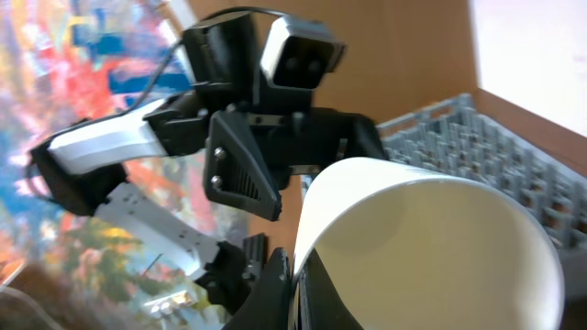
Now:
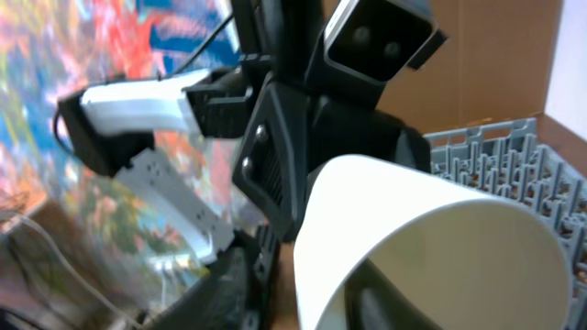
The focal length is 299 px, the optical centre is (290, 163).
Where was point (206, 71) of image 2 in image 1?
[162, 99]
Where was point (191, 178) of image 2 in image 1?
[173, 210]
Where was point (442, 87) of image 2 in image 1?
[387, 81]
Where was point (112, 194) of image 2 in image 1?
[94, 245]
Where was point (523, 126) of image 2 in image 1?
[461, 103]
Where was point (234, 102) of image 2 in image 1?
[190, 120]
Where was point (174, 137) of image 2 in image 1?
[149, 174]
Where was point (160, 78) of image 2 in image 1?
[122, 114]
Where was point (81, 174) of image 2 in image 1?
[59, 231]
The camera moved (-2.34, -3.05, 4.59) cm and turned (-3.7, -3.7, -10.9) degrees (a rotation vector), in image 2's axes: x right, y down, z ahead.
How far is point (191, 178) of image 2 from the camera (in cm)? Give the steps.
Same point in image 1: (173, 210)
Lens distortion: small
Corrected for the turn = (173, 210) rotated by (3.7, 3.7, 10.9) degrees = (191, 169)
Shift in y = 169 - 178 = -9 px, too small to triangulate
Depth ≈ 118.5 cm
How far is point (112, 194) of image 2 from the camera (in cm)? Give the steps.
Same point in image 1: (94, 245)
Lens distortion: small
Corrected for the turn = (94, 245) rotated by (3.7, 3.7, 10.9) degrees = (113, 187)
Shift in y = 187 - 194 = -7 px, too small to triangulate
Depth ≈ 126.8 cm
